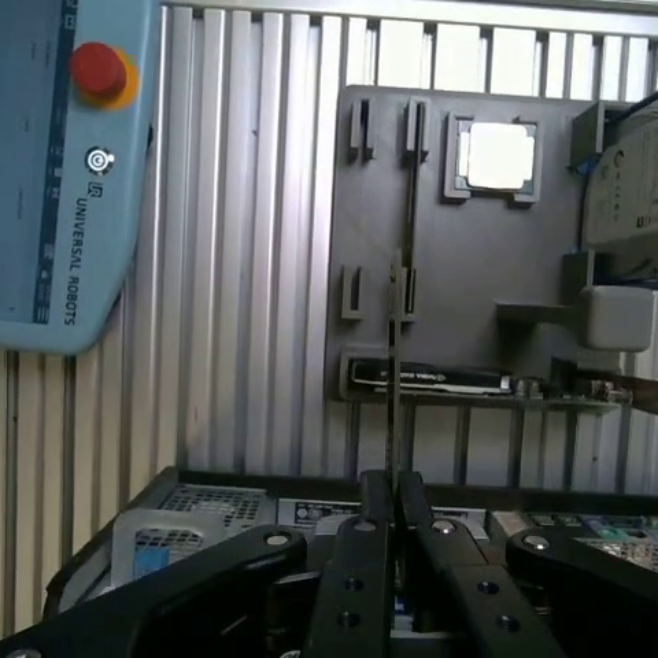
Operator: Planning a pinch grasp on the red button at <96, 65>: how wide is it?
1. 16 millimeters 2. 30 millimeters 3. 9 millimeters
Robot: 2
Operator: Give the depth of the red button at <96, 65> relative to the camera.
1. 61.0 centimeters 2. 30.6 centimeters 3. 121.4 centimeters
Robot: 2
